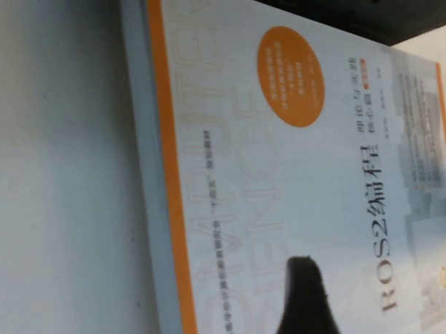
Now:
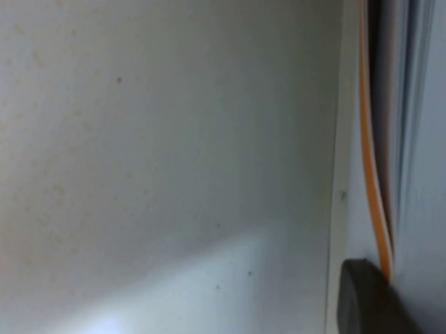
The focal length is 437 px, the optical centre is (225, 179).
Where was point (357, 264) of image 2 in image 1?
on the gripper
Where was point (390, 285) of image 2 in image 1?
on the gripper
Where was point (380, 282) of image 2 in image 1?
on the gripper
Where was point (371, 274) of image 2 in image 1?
on the gripper
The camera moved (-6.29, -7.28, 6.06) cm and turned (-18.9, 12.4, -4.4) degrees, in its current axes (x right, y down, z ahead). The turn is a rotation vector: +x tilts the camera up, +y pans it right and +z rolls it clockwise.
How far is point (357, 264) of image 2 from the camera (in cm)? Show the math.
Match in image 1: it moves with the camera, so can't triangulate
Depth ≈ 10.6 cm
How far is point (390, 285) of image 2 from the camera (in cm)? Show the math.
Match in image 1: it moves with the camera, so can't triangulate
Depth ≈ 9.5 cm
